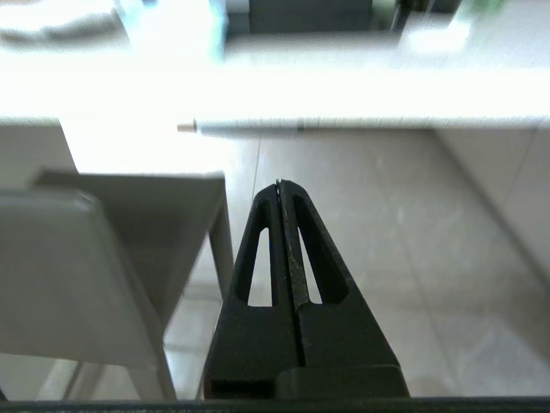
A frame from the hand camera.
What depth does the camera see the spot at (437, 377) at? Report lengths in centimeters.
Approximately 102.0 cm.
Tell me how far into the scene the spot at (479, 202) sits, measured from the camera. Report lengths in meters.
The depth is 1.678 m.
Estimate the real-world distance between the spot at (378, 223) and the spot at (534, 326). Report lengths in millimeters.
Around 613 mm, point to point.
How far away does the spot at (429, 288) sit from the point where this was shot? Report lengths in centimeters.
The spot at (429, 288) sits about 127.9 cm away.
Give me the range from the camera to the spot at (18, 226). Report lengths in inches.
12.1 in.
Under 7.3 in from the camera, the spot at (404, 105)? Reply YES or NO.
NO
